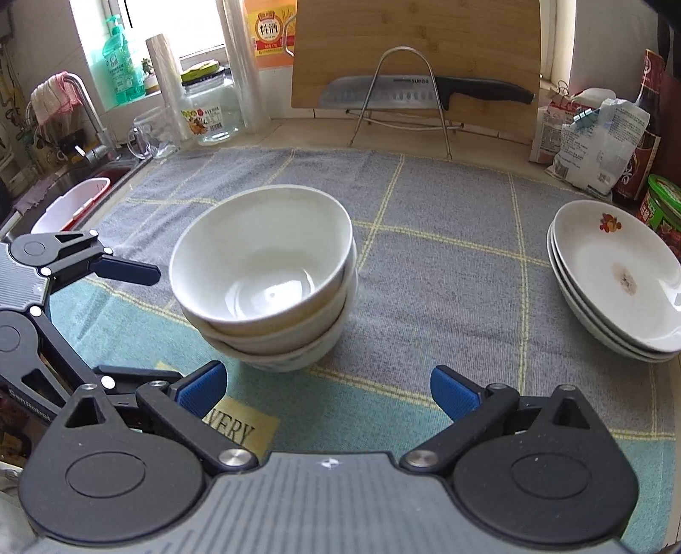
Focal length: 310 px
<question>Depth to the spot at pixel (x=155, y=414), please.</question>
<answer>Roughly 7.0 centimetres.</answer>
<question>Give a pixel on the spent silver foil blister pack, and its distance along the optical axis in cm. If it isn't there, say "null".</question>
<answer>null</answer>
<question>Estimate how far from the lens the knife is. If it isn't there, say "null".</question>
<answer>34.3 centimetres from the camera.</answer>
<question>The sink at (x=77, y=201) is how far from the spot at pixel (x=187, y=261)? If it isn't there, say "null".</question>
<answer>64.6 centimetres or so.</answer>
